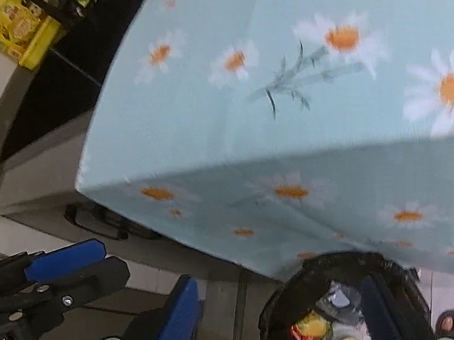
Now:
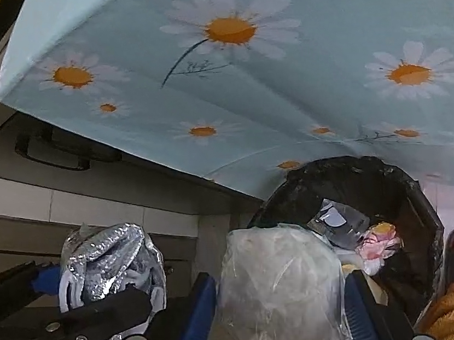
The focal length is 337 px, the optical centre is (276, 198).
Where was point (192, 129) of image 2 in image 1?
[236, 230]
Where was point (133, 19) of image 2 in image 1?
[225, 178]
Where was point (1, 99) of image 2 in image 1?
[82, 191]
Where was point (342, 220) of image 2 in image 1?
[346, 301]
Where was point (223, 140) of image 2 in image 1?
[258, 238]
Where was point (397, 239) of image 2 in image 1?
hidden
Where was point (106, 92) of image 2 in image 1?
[180, 205]
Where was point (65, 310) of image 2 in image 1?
moved
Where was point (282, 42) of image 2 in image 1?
[324, 199]
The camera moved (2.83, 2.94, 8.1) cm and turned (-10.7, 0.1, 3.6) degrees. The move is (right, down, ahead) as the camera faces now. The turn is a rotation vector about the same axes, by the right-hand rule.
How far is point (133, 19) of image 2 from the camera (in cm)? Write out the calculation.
In image 1: (225, 178)
Lens distortion: too large to triangulate
Depth ≈ 12.3 cm
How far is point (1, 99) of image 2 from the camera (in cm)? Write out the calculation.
In image 1: (82, 191)
Lens distortion: too large to triangulate
Depth ≈ 17.4 cm
